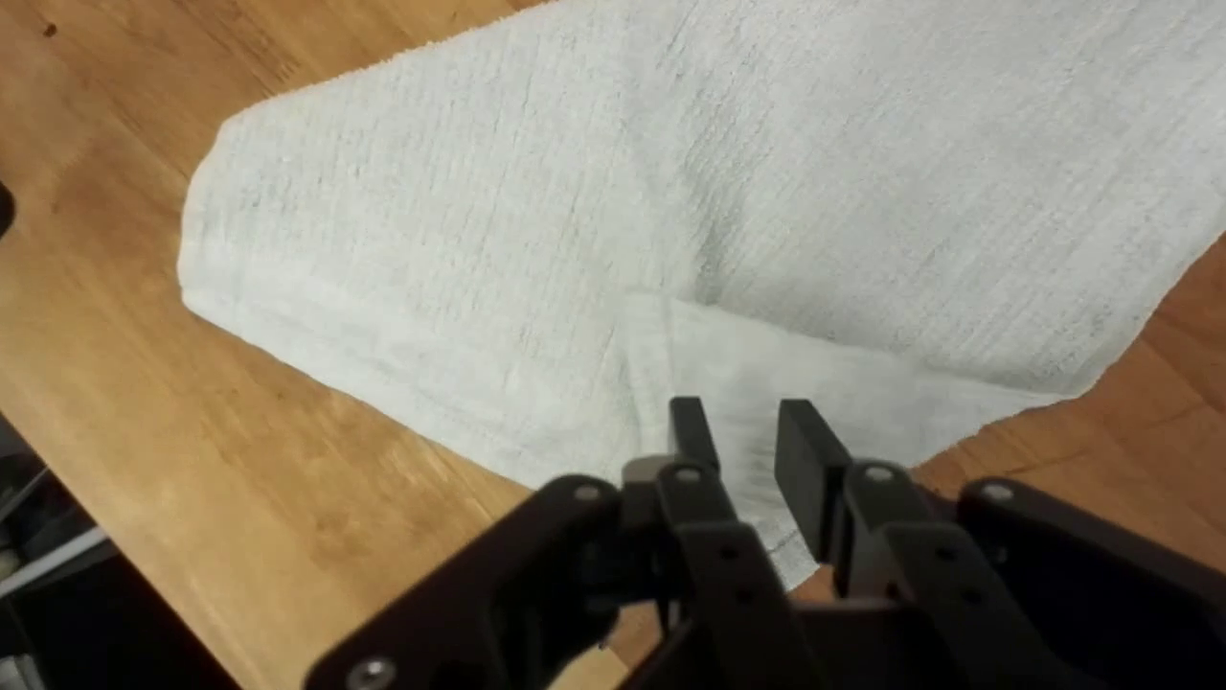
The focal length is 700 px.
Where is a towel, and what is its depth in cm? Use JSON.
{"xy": [460, 211], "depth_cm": 29.3}
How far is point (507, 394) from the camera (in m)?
0.29
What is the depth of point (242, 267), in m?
0.30
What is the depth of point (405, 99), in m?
0.29
